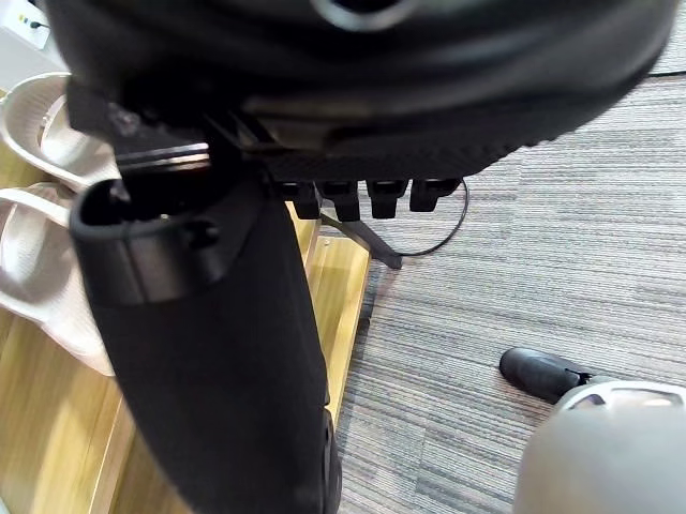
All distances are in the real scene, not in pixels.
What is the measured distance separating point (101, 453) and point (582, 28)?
30.8 cm

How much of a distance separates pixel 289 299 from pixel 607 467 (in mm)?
164

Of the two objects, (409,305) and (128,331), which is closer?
(128,331)

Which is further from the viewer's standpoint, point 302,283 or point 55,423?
point 55,423

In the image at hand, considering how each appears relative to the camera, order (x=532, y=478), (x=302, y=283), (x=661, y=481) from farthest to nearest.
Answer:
(x=532, y=478)
(x=661, y=481)
(x=302, y=283)

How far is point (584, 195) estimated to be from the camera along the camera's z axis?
1.699 ft

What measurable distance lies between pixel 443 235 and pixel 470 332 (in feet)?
0.598

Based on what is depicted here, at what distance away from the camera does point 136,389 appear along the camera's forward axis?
0.044 metres

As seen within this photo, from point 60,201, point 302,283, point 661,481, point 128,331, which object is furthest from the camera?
point 60,201

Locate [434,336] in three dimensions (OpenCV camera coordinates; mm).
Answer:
(151, 131, 566)

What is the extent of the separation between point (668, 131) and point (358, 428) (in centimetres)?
70.4

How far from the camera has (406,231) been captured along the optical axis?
63.8cm

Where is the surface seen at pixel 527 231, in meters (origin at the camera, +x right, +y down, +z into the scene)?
(0.300, -0.051, 0.541)

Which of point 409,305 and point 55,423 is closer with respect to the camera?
point 55,423

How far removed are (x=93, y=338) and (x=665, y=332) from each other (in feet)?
2.107

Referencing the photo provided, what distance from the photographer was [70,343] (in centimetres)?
21.0

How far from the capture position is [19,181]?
0.766 ft

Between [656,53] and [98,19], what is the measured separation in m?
0.076

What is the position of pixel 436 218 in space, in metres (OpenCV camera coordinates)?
(0.168, -0.083, 0.617)

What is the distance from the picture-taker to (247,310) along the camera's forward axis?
0.048 m

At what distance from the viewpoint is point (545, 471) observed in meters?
0.154

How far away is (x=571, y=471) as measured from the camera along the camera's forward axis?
0.142 metres

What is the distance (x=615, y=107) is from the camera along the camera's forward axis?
0.531 m
